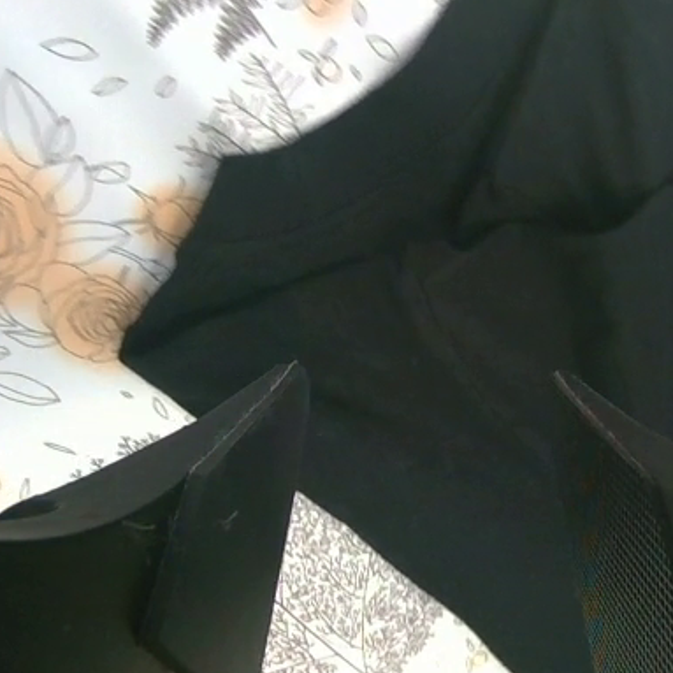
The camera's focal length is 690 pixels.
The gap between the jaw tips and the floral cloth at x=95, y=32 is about 137 millimetres.
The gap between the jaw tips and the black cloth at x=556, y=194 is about 119 millimetres.
